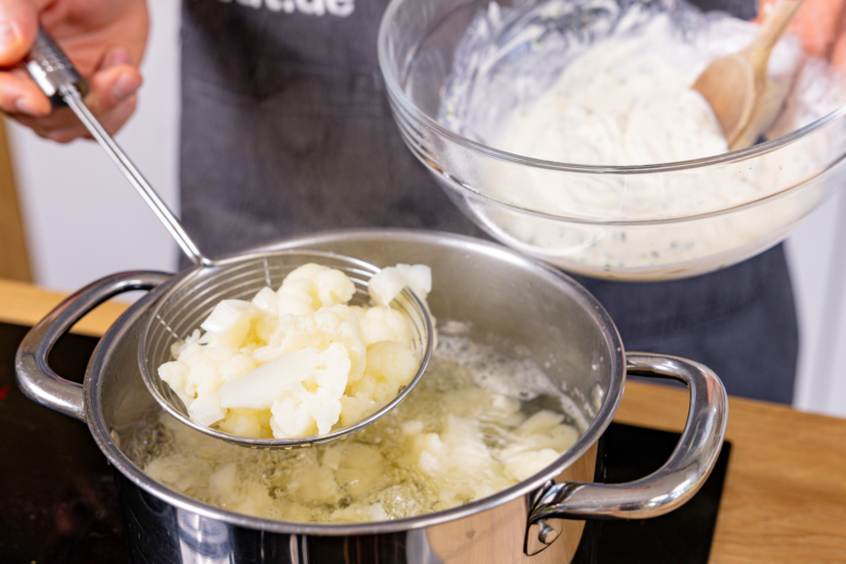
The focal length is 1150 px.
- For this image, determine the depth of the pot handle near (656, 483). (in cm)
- 43.3 centimeters or so.
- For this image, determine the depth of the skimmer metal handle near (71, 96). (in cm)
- 58.8 centimeters or so.
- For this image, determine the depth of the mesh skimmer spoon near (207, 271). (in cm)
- 54.6 centimeters or so.
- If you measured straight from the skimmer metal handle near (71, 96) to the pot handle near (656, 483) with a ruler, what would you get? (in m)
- About 0.352 meters apart.
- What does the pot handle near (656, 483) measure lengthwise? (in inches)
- About 3.8 inches.
